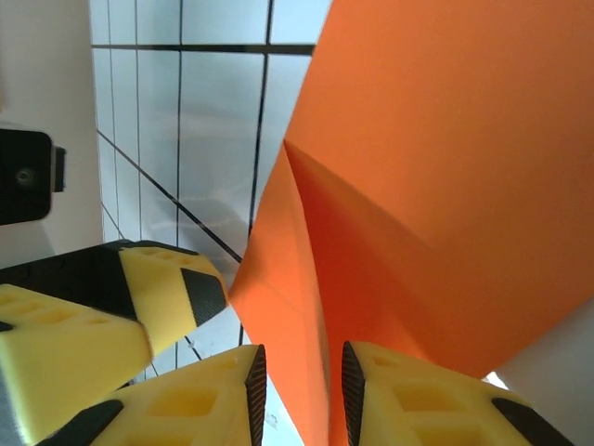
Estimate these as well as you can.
> Work out how far the sheet located at [445, 186] is from the camera's viewpoint. I need it in mm.
93 mm
> What's the z-distance of pixel [476, 126] from the camera? I need it in mm.
85 mm
> For this image, is the camera closer to pixel [97, 119] or not, when compared with pixel [190, 353]? Reply YES or NO.
NO
